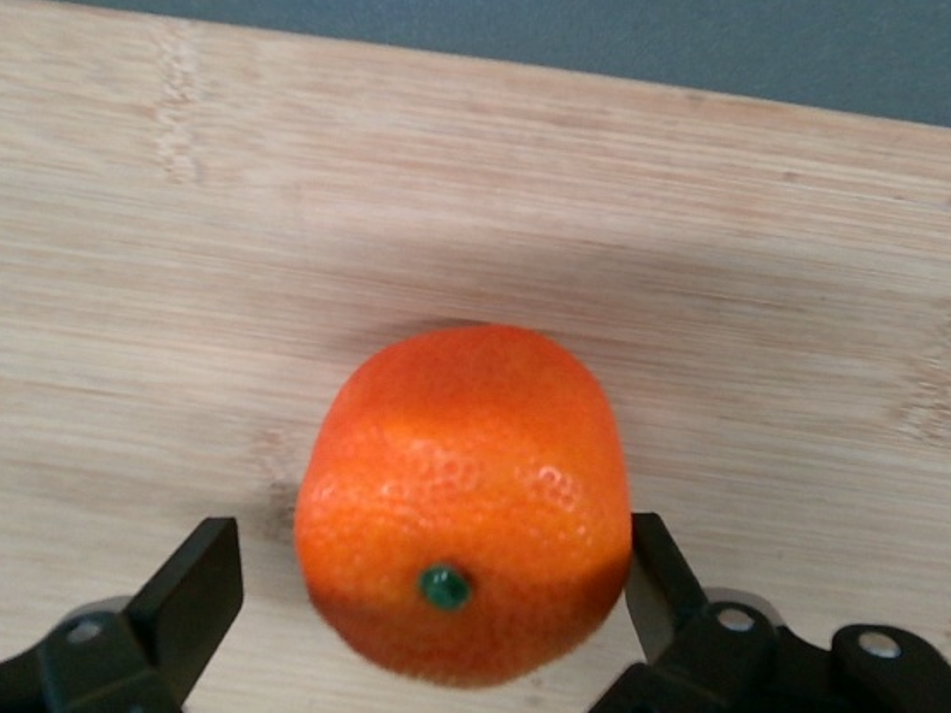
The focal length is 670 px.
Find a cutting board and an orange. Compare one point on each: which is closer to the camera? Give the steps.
Cutting board: at (183, 217), depth ≈ 15.4 cm
Orange: at (462, 505), depth ≈ 11.1 cm
Compare the depths: 11.1 < 15.4
Closer: orange
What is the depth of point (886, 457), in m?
0.163
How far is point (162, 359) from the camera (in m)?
0.166
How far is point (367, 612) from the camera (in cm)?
11.9
